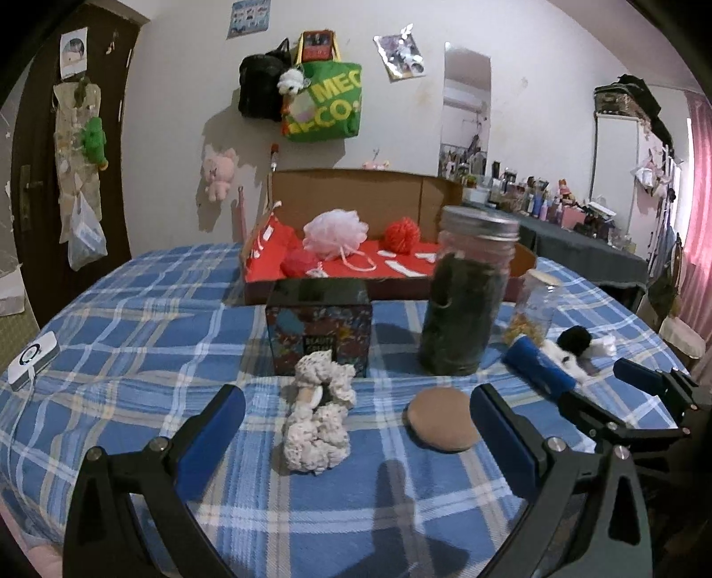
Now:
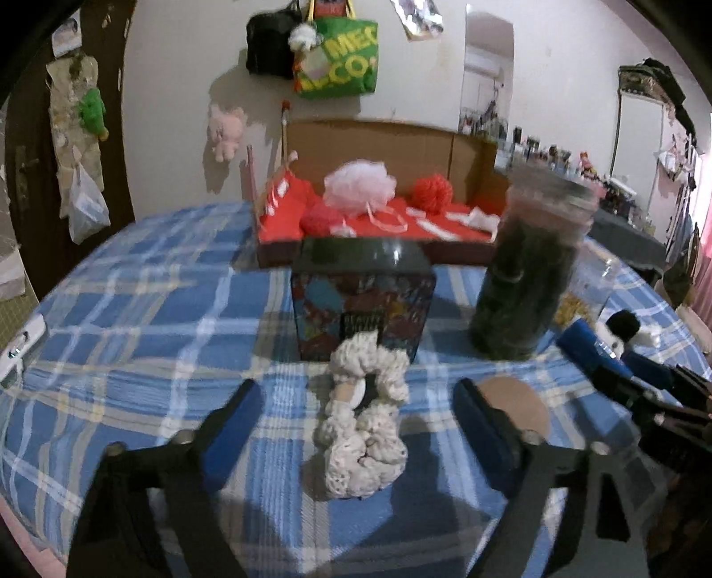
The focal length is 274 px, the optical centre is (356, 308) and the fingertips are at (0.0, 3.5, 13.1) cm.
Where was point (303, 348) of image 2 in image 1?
[277, 364]
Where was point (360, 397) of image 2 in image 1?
[318, 400]
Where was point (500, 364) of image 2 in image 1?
[441, 378]
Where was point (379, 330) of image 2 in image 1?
[333, 349]
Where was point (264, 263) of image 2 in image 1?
[249, 300]
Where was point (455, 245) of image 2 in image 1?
[412, 281]
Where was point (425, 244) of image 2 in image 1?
[379, 281]
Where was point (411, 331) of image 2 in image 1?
[360, 351]
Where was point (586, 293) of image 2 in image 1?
[535, 315]
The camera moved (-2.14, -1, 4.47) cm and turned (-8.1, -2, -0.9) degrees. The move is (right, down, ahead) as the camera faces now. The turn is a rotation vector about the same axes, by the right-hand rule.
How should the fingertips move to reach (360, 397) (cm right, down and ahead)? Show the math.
Same point in image 1: (318, 400)
Lens distortion: small
Without the rotation = (318, 400) rotated by (8.1, 2, 0.9) degrees = (328, 358)
Disparity in y = 358 - 397 = -39 px
Pixels from centre = 358 - 308 = 50 px
Depth = (focal length * move down - pixels from centre * move ahead) / disparity = (274 * (-1) - 50 * 4.47) / (-39) = (-274 - 223.5) / (-39) = -497.5 / (-39) = 12.8 cm
Right of the camera = (x - centre x) * depth / focal length = (360 - 356) * 12.8 / 274 = 0.2 cm
Down from the camera = (y - centre y) * depth / focal length = (397 - 308) * 12.8 / 274 = 4.2 cm
Offset = (right, down, depth) - fingertips = (0.2, 4.2, 12.8) - (0.0, 3.5, 13.1) = (0.2, 0.7, -0.3) cm
Would the fingertips close on that exact spot? yes
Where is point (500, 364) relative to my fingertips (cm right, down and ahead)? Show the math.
Same point in image 1: (441, 378)
Lens distortion: too large to triangulate
Depth by eye: about 15.8 cm
Right of the camera: about 9.4 cm
Down from the camera: about 3.7 cm
Offset = (right, down, depth) - fingertips = (9.4, 3.7, 15.8) - (0.0, 3.5, 13.1) = (9.4, 0.2, 2.7) cm
Would the fingertips close on that exact spot? no
